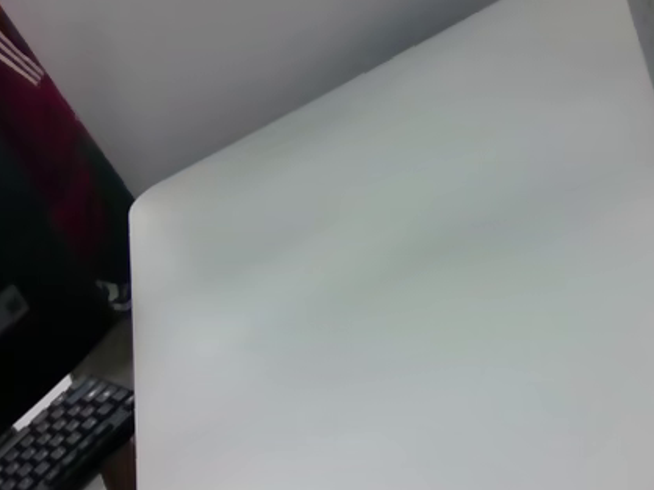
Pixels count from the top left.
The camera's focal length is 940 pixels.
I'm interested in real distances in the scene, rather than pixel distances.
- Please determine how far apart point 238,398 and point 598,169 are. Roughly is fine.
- About 23 cm
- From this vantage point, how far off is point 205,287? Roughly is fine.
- About 61 cm
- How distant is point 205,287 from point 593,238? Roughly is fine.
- About 25 cm
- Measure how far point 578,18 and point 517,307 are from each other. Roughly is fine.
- About 29 cm
